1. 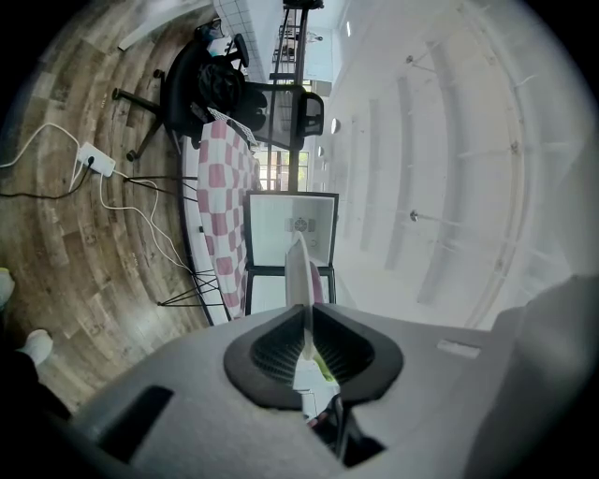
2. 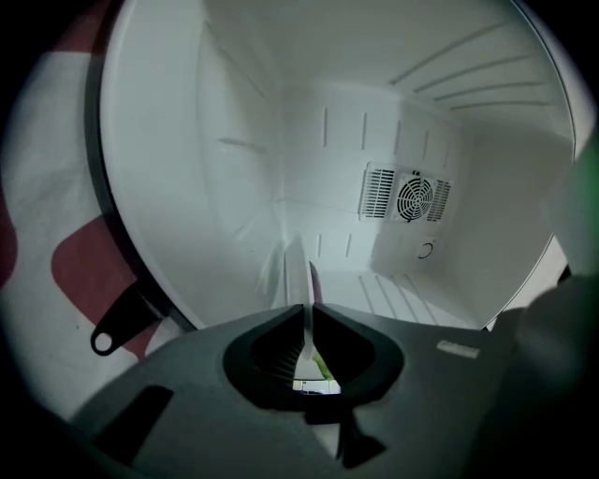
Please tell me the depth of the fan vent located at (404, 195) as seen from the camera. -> Around 8.7 in
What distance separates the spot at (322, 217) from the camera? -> Around 10.1 in
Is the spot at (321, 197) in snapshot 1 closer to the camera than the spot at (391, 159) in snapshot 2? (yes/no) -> No
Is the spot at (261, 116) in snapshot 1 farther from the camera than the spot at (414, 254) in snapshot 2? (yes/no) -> Yes
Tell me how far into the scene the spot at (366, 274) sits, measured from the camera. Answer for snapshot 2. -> Around 12.1 in
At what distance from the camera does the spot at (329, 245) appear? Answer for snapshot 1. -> Around 30.3 in
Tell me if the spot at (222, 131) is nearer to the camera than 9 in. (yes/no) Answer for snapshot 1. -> No
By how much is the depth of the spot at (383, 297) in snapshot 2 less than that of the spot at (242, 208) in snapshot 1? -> 18.0 in
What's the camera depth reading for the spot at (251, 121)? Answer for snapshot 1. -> Around 29.9 in
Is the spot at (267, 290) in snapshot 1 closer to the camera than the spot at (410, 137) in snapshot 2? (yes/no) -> No
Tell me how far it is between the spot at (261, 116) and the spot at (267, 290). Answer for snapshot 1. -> Around 43.8 in
